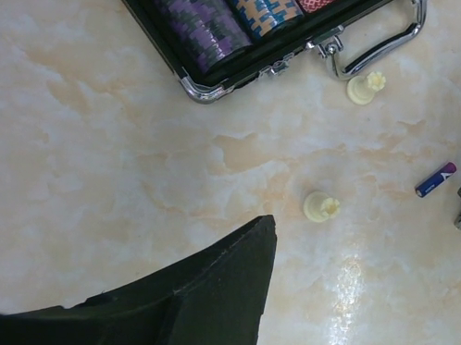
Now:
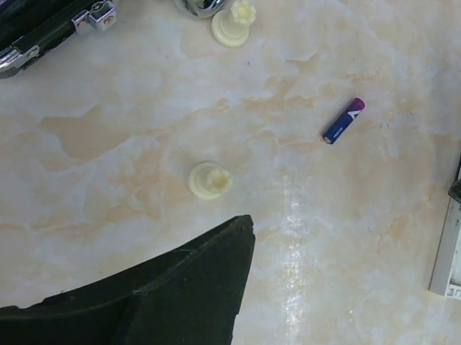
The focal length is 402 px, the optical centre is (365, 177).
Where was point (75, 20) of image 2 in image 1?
[261, 72]
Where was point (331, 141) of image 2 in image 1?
[422, 194]
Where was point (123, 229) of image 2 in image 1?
hidden
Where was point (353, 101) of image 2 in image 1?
[446, 164]
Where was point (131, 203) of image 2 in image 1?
[259, 211]
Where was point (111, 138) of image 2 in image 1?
[257, 158]
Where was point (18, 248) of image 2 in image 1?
[177, 227]
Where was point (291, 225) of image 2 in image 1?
[374, 259]
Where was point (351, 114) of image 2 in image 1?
[443, 175]
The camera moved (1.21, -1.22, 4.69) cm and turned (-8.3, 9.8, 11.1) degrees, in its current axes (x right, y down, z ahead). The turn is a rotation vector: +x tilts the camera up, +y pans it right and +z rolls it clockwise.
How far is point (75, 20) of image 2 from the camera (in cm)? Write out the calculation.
Same point in image 1: (261, 72)
Lens distortion: too large to triangulate
Estimated depth: about 19.4 cm
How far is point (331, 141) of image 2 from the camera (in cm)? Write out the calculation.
Same point in image 1: (422, 194)
Lens distortion: small
With the camera's turn undone = (422, 194) rotated by (8.3, -9.8, -11.1) degrees = (350, 131)
Parallax in x = 350 - 331 = 19 px
Pixels from centre = 350 - 365 = -15 px
Depth = (focal length * move right - pixels from centre * move ahead) / parallax = (402 * 1.21 - (-15) * 4.69) / 19 = (486.42 - (-70.35)) / 19 = 556.77 / 19 = 29.3 cm
